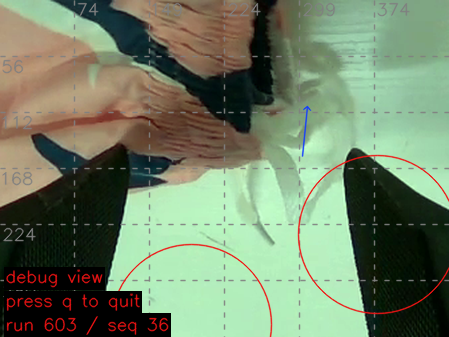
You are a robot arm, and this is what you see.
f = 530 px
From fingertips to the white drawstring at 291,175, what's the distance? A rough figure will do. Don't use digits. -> Six centimetres.
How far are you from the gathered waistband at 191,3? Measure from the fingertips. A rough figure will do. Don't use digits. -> Five centimetres.
